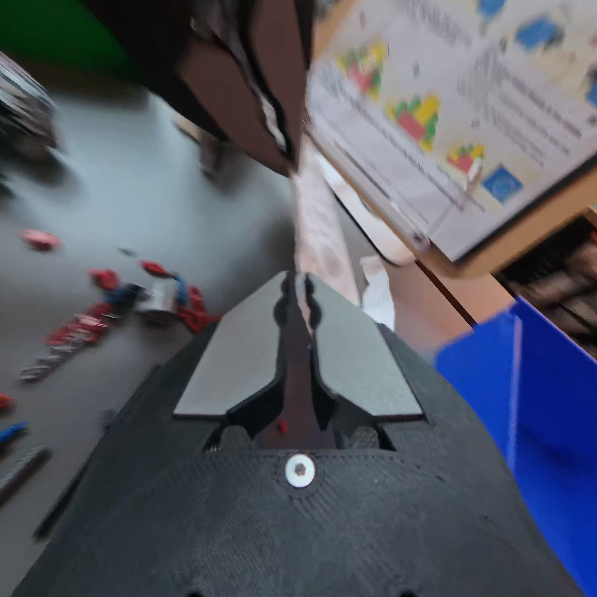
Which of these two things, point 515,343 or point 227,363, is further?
point 515,343

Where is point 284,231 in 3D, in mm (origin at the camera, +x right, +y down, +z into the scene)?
(-17, -83, 310)

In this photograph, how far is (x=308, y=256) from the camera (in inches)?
6.61

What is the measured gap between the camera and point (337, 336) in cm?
8.9

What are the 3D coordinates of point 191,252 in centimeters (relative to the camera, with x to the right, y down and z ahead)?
(-10.4, -4.5, 24.3)

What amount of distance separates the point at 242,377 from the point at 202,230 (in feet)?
0.742

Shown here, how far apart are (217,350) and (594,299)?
9.091 feet

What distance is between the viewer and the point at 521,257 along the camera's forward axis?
1.663 metres

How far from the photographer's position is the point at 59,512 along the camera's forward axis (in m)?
0.131

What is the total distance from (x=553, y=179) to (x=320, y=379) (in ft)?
1.034

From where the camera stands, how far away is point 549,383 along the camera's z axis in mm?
255

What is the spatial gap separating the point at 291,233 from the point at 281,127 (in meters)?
0.157

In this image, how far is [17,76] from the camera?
19.9cm

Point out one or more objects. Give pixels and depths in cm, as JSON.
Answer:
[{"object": "blue bin", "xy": [533, 404], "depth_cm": 27.5}]

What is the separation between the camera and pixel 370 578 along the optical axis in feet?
0.124

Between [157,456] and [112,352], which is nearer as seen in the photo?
[157,456]

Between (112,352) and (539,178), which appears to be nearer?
(112,352)

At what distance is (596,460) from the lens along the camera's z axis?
0.864 ft
